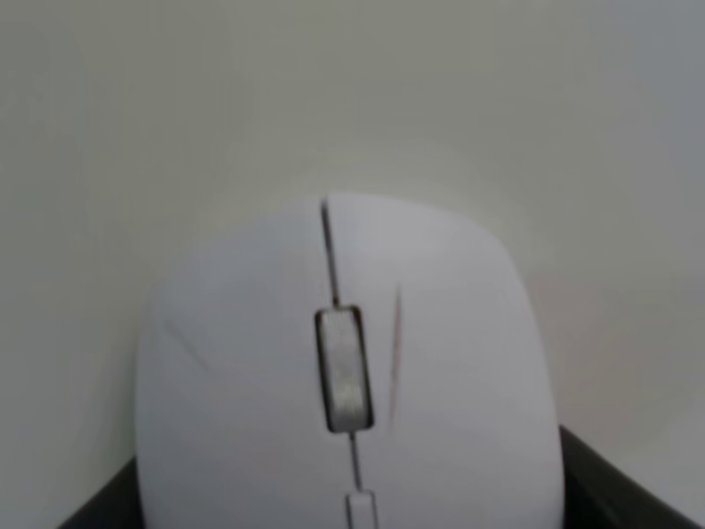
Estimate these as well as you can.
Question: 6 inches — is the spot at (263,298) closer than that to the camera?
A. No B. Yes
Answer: B

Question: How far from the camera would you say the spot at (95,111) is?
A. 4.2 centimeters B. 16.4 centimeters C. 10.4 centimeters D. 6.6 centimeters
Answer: C

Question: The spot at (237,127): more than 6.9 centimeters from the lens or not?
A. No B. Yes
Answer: B

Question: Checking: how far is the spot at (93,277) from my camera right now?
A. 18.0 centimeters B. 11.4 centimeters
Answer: B

